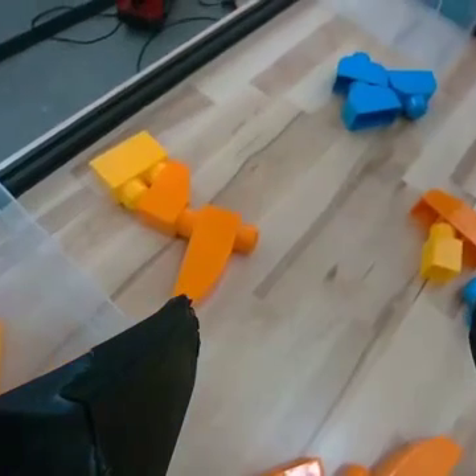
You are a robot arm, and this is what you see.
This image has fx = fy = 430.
longest dimension the small yellow block near (443, 246)
(Unit: meters)

0.061

I'm wondering whether the small yellow block near (443, 246) is less wide than 0.08 meters. (Y/N)

Y

Tell me the distance from the viewpoint to the small yellow block near (443, 246). (Unit: meters)

0.434

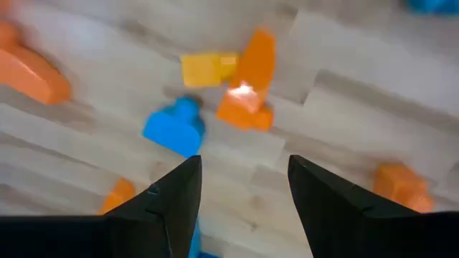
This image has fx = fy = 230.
I'm wondering whether the blue block near (174, 129) is less wide than 0.11 meters. (Y/N)

Y

Tell me the distance from the viewpoint to the orange block near (29, 74). (Unit: meters)

0.253

